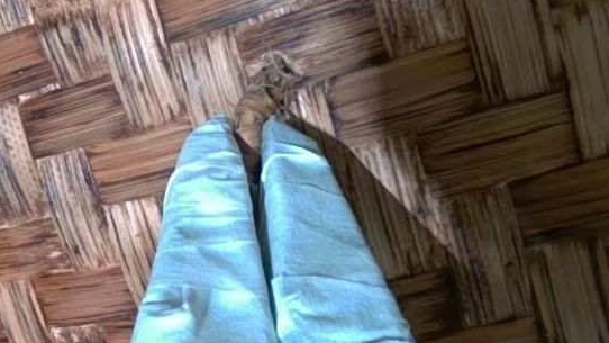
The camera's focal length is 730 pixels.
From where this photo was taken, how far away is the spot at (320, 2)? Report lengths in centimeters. Maybe 14 cm.
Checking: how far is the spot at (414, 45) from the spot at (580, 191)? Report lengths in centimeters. Just about 4 cm.
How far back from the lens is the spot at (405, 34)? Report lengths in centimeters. 14 cm or so.
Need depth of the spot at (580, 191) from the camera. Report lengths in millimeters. It's about 139 mm away.
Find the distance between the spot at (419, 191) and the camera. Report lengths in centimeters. Close to 14 cm.
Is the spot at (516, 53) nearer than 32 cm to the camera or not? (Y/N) Y
